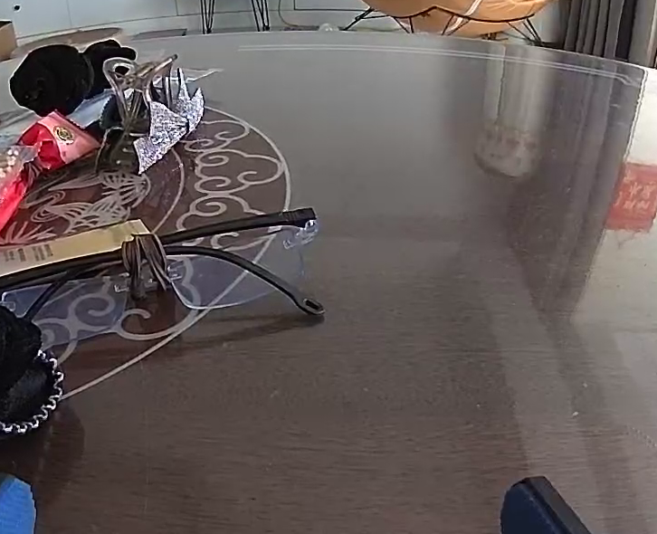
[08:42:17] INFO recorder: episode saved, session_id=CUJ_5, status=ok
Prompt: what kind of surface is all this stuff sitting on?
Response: it's a shiny brown tabletop with a pale swirly pattern on part of it.

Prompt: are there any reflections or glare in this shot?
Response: yes, the glossy surface is showing some pale reflections, mostly on the right side.

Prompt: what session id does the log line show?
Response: the session id in the log is CUJ_5.

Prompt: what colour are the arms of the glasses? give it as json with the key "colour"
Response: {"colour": "black"}

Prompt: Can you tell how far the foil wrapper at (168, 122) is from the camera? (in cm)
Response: 30.0 centimeters

